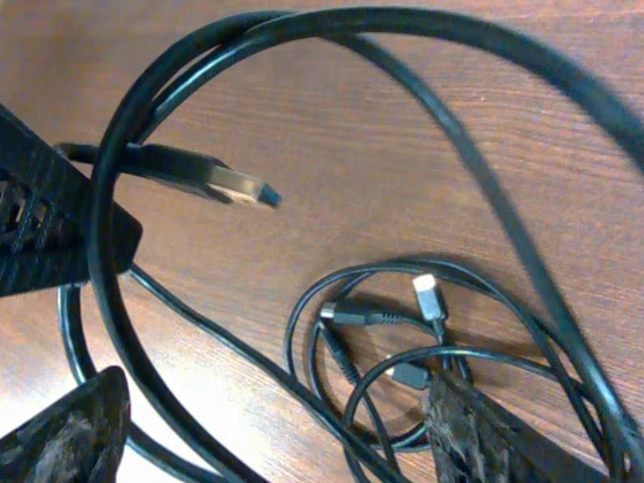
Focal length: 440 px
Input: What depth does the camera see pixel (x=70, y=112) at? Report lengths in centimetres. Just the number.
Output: 51.4
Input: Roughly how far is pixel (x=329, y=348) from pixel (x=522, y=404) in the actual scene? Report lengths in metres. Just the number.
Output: 0.116
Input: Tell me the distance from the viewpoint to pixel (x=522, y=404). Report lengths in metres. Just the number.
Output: 0.253
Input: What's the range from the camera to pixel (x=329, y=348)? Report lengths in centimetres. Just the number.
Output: 29.7
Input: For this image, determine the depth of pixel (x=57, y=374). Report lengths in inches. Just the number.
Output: 16.2
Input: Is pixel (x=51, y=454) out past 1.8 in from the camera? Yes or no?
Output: Yes
